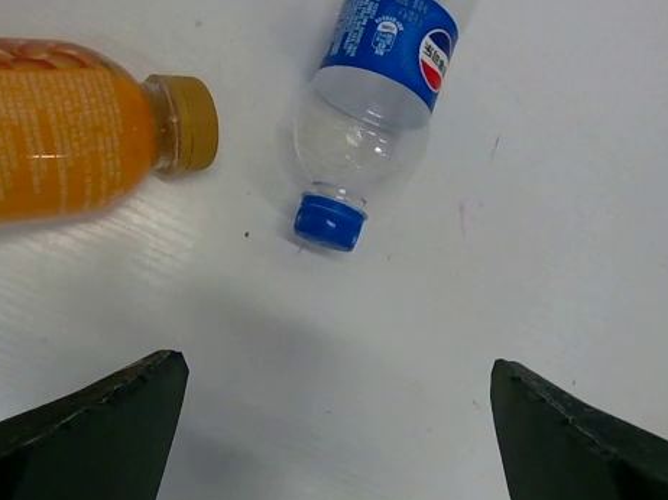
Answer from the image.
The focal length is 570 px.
<question>Pushing the bottle at pixel (18, 129) rightward: does that bring it nearer the image centre?
[a] yes
[b] no</question>
<answer>[a] yes</answer>
<question>Should someone behind the camera, looking the same way, grab the bottle at pixel (18, 129) with their left or right hand to avoid reaching across their body?
[a] right
[b] left</question>
<answer>[b] left</answer>
